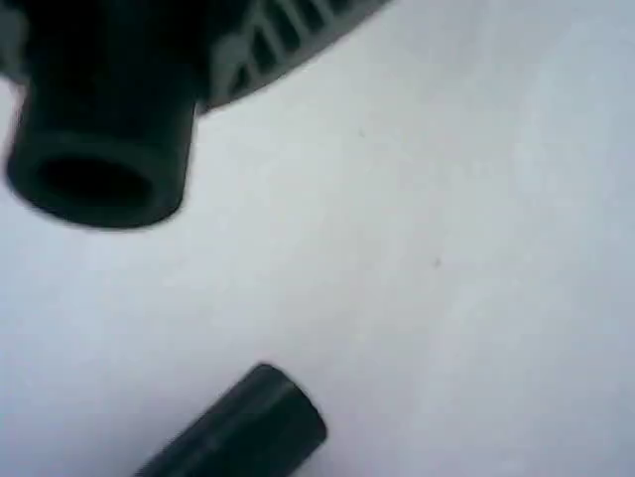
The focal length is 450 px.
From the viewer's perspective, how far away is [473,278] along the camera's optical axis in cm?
21.8

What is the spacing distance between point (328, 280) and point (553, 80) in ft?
0.43

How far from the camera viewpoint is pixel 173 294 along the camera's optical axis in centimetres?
22.2

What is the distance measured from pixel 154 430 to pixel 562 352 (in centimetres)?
21.6

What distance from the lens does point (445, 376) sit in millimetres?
232

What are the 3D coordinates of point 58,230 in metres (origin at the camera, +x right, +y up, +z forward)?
(-0.120, 0.001, 0.215)

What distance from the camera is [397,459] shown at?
9.69 inches

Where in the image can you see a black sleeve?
(105, 149)

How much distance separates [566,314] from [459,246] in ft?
0.21

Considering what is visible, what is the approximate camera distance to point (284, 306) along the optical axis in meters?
0.22

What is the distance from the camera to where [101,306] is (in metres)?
0.23

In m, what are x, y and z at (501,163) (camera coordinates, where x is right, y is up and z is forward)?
(0.086, 0.031, 0.204)

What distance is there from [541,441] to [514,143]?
0.16 m

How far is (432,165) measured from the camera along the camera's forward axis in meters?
0.20

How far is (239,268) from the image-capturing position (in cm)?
21.9
